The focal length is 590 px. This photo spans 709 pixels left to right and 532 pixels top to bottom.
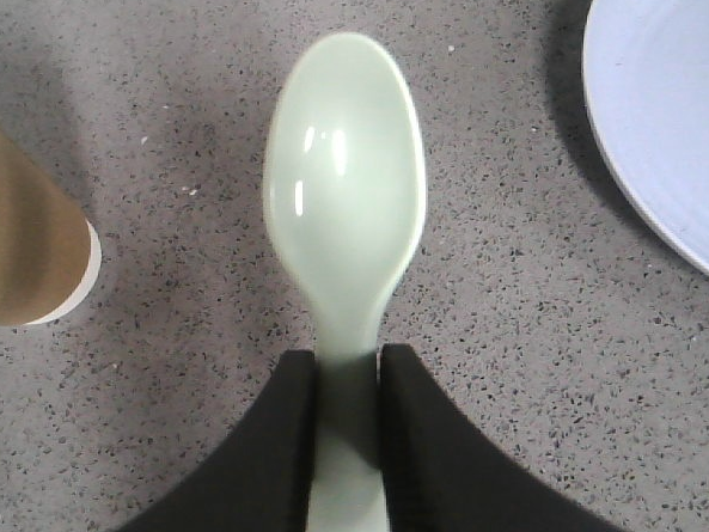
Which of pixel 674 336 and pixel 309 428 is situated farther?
pixel 674 336

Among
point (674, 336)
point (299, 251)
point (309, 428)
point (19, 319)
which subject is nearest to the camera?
point (309, 428)

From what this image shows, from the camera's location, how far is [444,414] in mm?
90

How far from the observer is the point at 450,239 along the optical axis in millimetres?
275

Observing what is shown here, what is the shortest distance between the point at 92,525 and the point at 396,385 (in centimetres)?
20.6

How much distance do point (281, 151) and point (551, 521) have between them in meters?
0.083

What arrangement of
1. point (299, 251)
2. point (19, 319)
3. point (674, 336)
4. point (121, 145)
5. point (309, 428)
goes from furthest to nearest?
point (121, 145), point (674, 336), point (19, 319), point (299, 251), point (309, 428)

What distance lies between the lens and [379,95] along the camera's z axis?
117mm

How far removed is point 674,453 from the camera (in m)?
0.251

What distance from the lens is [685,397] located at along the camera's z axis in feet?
0.841

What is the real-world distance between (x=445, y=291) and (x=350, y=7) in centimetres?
15.9

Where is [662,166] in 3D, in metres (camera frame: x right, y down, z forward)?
(0.140, -0.045, 0.269)

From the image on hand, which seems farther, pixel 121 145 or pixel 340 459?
pixel 121 145

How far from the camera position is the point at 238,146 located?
0.288 m

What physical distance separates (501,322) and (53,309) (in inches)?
7.67

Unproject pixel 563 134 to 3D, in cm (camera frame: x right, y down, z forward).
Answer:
(10.2, -6.4, 28.8)

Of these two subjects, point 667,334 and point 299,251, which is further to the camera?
point 667,334

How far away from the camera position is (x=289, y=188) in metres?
0.120

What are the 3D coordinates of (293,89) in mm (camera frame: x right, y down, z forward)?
(-12, -36, 118)

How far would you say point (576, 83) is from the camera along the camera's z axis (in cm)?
29.5

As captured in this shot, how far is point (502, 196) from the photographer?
28.0cm

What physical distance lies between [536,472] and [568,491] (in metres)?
0.014

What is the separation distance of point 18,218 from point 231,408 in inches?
4.54
